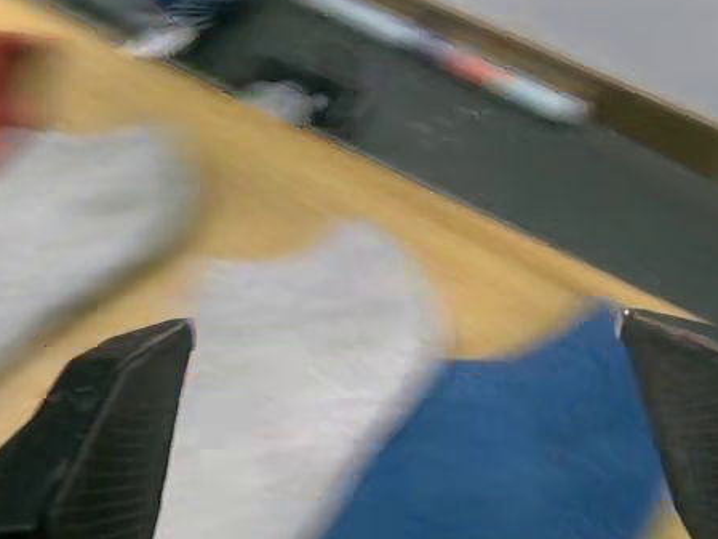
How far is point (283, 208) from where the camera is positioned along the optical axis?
0.780 feet

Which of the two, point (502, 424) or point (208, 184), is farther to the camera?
point (208, 184)

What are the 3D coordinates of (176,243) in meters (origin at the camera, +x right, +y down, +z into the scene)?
(-0.068, -0.010, 0.232)

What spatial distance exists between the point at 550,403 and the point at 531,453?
1.6 cm

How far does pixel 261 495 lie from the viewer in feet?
0.591

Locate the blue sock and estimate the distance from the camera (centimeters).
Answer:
(483, 511), 17.2 centimeters

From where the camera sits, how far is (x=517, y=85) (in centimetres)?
107.6

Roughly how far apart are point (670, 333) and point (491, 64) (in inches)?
43.14

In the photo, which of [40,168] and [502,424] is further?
[40,168]

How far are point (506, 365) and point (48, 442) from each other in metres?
0.150

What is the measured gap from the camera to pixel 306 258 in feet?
0.728

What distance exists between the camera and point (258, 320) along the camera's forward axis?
0.212m

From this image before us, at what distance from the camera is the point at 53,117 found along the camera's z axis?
26.9 cm

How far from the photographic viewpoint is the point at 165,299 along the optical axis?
0.722 feet

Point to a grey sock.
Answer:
(272, 416)

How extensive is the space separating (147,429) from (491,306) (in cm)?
14.9

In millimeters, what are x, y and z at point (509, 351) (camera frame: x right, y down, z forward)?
(48, 26, 201)

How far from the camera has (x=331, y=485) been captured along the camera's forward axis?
180mm

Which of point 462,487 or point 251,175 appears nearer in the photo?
point 462,487
